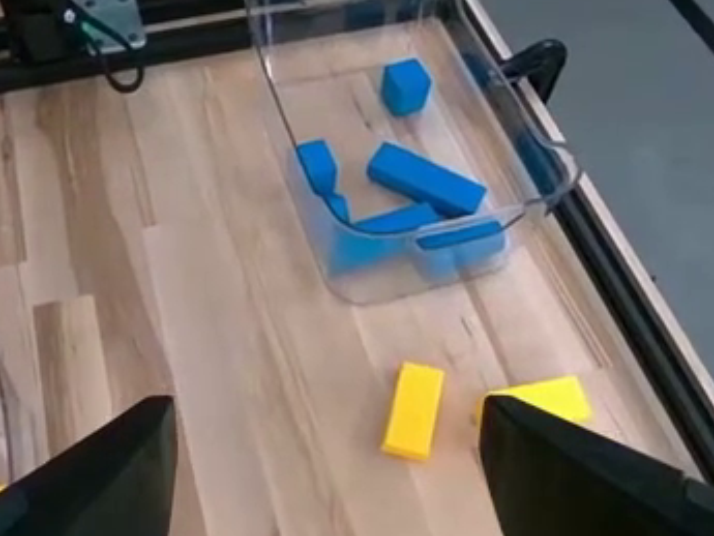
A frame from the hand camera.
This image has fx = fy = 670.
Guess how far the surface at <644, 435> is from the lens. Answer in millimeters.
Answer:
468 millimetres.
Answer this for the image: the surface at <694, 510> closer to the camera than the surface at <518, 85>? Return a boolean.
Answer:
True
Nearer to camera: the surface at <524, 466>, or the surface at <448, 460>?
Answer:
The surface at <524, 466>.
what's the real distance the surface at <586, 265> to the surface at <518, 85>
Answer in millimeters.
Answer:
187 millimetres.
